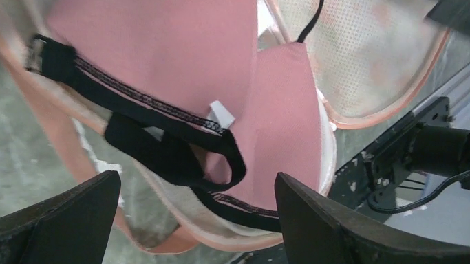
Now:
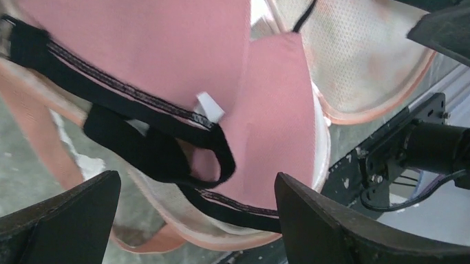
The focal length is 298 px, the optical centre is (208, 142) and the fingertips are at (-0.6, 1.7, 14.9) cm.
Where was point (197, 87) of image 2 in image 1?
[209, 96]
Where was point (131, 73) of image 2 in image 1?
[149, 84]
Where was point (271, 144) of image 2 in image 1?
[279, 148]
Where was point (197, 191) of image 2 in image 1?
[210, 194]
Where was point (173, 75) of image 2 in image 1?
[186, 85]
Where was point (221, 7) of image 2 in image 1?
[230, 20]
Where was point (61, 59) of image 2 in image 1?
[86, 73]
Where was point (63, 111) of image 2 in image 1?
[85, 120]
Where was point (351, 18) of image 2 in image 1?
[353, 26]
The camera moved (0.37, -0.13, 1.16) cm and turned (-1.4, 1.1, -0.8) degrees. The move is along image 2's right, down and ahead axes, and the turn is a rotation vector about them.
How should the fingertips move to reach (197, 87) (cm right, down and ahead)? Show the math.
Match in image 1: (209, 96)
Lens distortion: small
Without the rotation = (209, 96) rotated by (1.4, -1.1, 0.8) degrees = (204, 88)
Disparity in x = 204 - 197 = 7 px, too small to triangulate
Depth by eye: about 16.8 cm
Right of the camera = (x - centre x) * depth / focal length = (197 - 208) * 16.8 / 298 = -0.6 cm
Down from the camera = (y - centre y) * depth / focal length = (87 - 142) * 16.8 / 298 = -3.1 cm
Offset = (right, down, depth) - fingertips = (-0.6, -3.1, 16.8) - (-0.6, 1.7, 14.9) = (0.0, -4.8, 1.9) cm
Would closing now pinch that exact spot? no
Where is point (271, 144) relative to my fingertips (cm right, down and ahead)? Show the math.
Match in image 1: (279, 148)
Lens distortion: small
Without the rotation = (279, 148) rotated by (1.4, -1.1, 0.8) degrees = (273, 142)
Disparity in x = 273 - 271 = 2 px, too small to triangulate
Depth by eye: about 22.9 cm
Right of the camera = (x - centre x) * depth / focal length = (271 - 208) * 22.9 / 298 = 4.8 cm
Down from the camera = (y - centre y) * depth / focal length = (144 - 142) * 22.9 / 298 = 0.2 cm
Offset = (right, down, depth) - fingertips = (4.8, 0.2, 22.9) - (-0.6, 1.7, 14.9) = (5.4, -1.5, 8.0) cm
Would closing now pinch that exact spot? no
